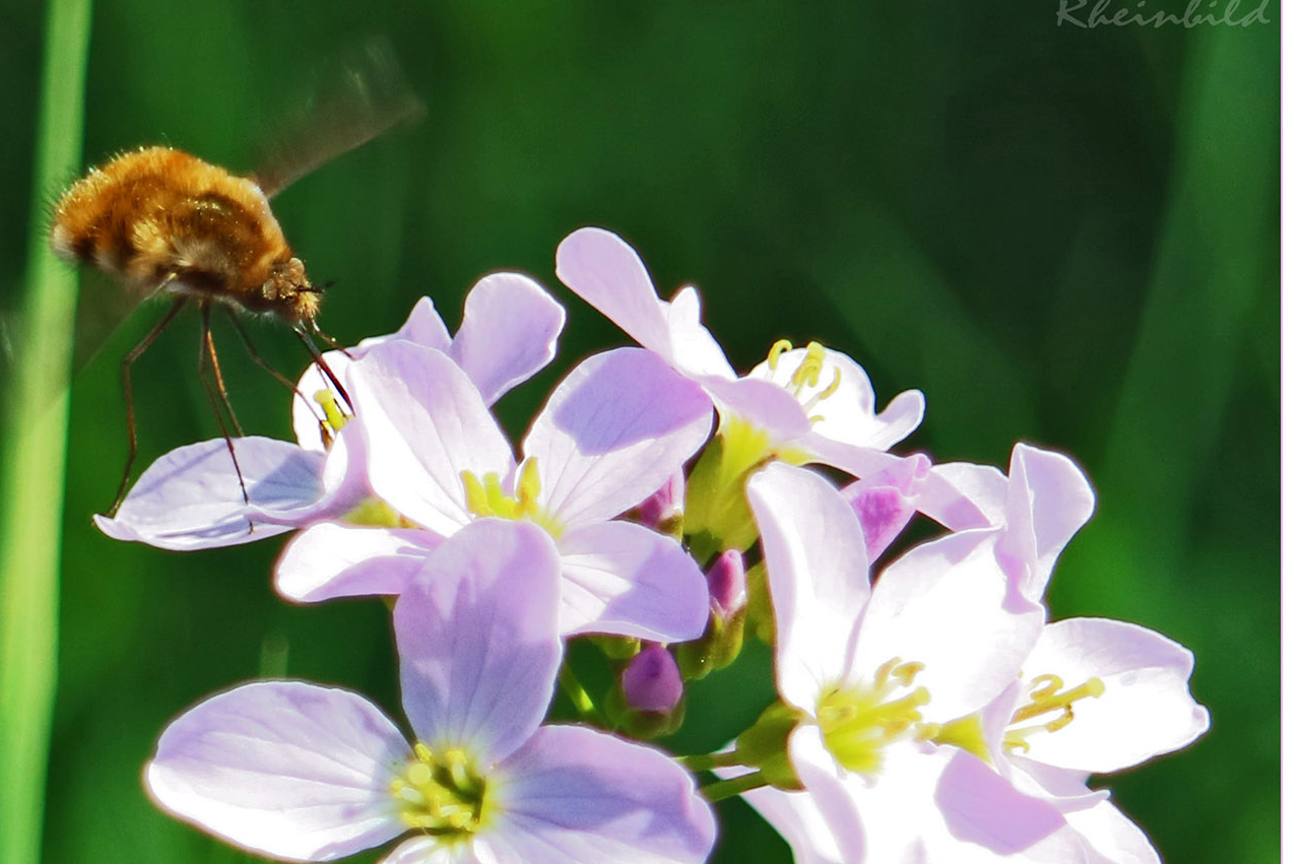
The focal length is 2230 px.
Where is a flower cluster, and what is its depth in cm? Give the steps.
Pixel: (671, 598)
Edges: (98, 519), (1191, 739)
Size in pixels = sqrt((1191 - 98)^2 + (739 - 519)^2) = 1115 px
True size ≈ 3.5 cm
Depth = focal length * true size / size in pixels = 2230 * 3.5 / 1115 = 7.0 cm
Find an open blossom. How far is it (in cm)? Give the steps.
Pixel: (451, 781)
Edges: (159, 741), (711, 811)
Size in pixels = sqrt((711 - 159)^2 + (811 - 741)^2) = 556 px
True size ≈ 1.7 cm
Depth = focal length * true size / size in pixels = 2230 * 1.7 / 556 = 6.8 cm
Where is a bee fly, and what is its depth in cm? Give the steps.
Pixel: (218, 233)
Edges: (108, 515), (395, 65)
Size in pixels = sqrt((395 - 108)^2 + (515 - 65)^2) = 534 px
True size ≈ 2.0 cm
Depth = focal length * true size / size in pixels = 2230 * 2.0 / 534 = 8.4 cm
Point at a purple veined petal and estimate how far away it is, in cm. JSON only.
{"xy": [281, 769], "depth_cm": 6.8}
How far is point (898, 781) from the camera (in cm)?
6.8
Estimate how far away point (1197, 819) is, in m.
0.107
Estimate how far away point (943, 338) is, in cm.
12.1
